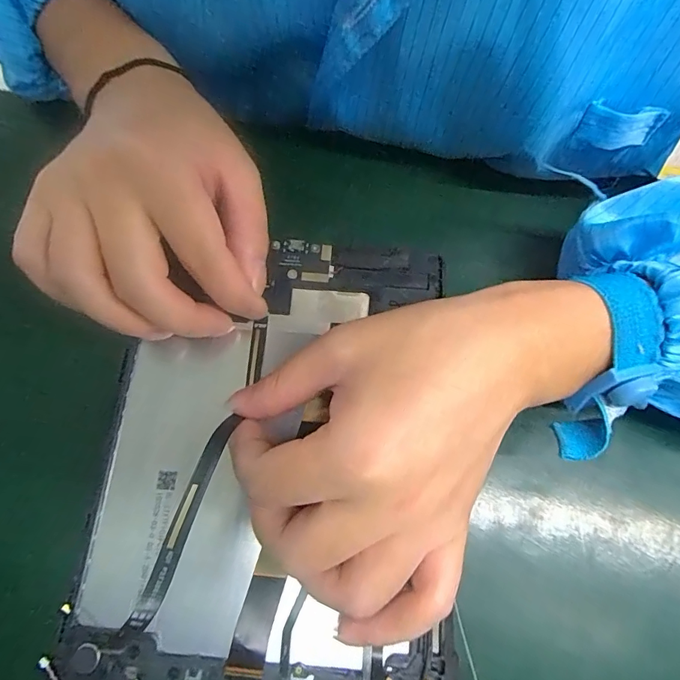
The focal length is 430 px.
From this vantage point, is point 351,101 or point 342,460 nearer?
point 342,460

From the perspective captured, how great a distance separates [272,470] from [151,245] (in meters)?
0.10

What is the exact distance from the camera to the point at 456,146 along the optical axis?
0.24 meters

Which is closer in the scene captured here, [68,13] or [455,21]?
[455,21]

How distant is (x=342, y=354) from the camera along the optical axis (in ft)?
0.53

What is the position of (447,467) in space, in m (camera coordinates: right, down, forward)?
(0.036, 0.043, 0.146)

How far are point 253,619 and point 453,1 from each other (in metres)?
0.25

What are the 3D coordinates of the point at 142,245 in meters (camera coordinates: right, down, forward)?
(-0.077, -0.037, 0.168)

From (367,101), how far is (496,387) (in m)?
0.16

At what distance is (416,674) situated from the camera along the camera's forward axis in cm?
16.6

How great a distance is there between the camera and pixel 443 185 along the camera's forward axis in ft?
0.87

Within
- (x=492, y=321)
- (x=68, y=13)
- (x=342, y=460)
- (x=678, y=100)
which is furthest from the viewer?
(x=68, y=13)

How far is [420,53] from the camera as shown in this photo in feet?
0.61

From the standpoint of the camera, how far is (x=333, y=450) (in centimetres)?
13.5

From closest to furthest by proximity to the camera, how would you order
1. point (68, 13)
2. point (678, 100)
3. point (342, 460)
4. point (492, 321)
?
point (342, 460) < point (492, 321) < point (678, 100) < point (68, 13)

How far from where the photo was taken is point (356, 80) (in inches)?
8.05

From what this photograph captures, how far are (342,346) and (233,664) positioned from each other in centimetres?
12.7

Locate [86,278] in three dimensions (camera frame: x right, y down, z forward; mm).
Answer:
(-97, -24, 167)

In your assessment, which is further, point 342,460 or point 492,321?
point 492,321

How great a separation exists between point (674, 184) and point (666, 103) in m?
0.04

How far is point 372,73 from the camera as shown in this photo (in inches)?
7.84

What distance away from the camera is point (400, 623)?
5.93 inches

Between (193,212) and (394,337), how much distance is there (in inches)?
3.62
